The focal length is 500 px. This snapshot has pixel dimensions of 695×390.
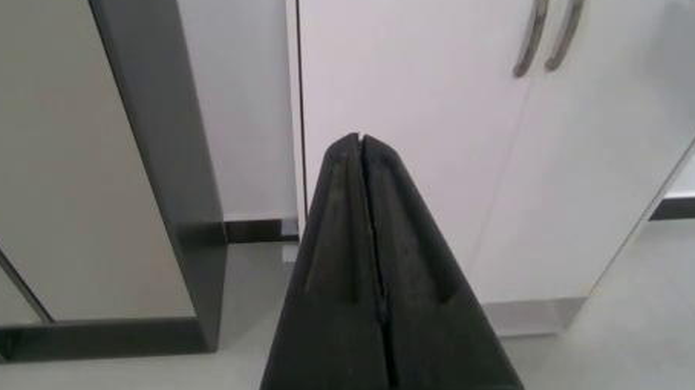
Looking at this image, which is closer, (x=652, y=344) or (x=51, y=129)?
(x=51, y=129)

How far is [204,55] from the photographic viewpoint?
33.91 inches

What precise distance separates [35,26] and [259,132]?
0.531m

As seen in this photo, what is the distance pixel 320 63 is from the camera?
0.553 meters

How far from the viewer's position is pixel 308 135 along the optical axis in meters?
0.627

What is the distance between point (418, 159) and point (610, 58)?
0.254 meters

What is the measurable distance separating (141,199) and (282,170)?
16.52 inches

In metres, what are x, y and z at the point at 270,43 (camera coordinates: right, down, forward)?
(-0.137, -0.265, 0.860)

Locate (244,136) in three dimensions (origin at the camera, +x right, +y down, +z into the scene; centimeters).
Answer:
(-21.1, -11.7, 100.0)

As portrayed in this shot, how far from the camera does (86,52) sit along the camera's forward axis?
1.687ft

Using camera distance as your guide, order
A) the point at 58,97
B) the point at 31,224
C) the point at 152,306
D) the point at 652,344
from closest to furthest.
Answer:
the point at 58,97 < the point at 31,224 < the point at 152,306 < the point at 652,344

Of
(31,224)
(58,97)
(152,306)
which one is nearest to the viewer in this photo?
(58,97)

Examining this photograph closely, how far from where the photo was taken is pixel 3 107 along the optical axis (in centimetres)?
55.2

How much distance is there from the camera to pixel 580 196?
0.780 metres

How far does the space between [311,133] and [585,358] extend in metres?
0.810

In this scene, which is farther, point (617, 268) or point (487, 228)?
point (617, 268)

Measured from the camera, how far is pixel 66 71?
0.528m

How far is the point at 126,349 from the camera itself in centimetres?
99.5

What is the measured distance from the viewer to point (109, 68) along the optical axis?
1.747 ft

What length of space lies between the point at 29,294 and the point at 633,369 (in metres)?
1.157

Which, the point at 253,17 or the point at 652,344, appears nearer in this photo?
the point at 253,17

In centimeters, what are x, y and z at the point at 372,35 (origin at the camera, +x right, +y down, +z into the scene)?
(2.6, -17.1, 53.4)

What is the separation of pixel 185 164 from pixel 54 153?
24.2cm
